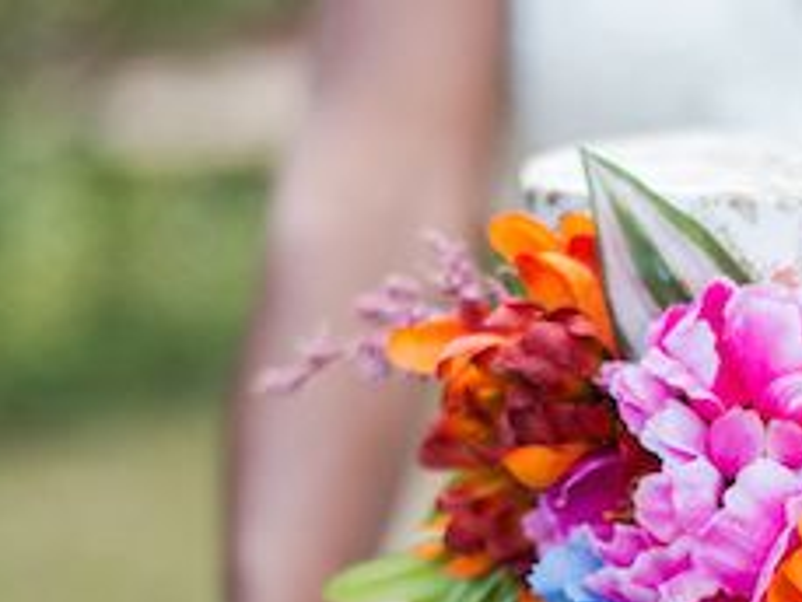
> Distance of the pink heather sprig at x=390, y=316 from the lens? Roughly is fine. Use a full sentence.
The estimated depth of the pink heather sprig at x=390, y=316 from the camera is 103 cm.
